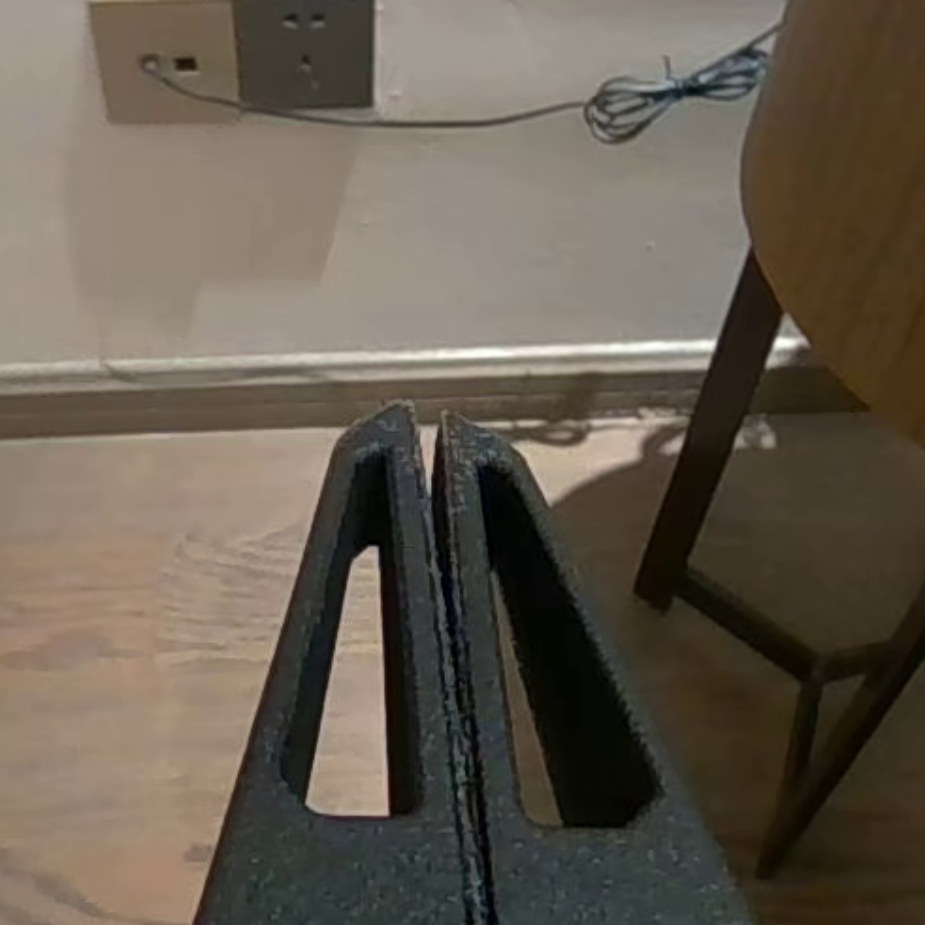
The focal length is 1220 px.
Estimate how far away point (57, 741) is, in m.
0.87
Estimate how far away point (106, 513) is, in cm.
99.8
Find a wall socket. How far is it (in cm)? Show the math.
Position in the image: (270, 42)
Endpoints: (96, 61), (374, 42)
Size in the image = sqrt((374 - 96)**2 + (61 - 42)**2) = 279 px
Real size ~ 17.5 cm
Depth = focal length * real size / size in the image = 1220 * 17.5 / 279 = 76.5 cm
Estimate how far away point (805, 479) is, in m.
1.01
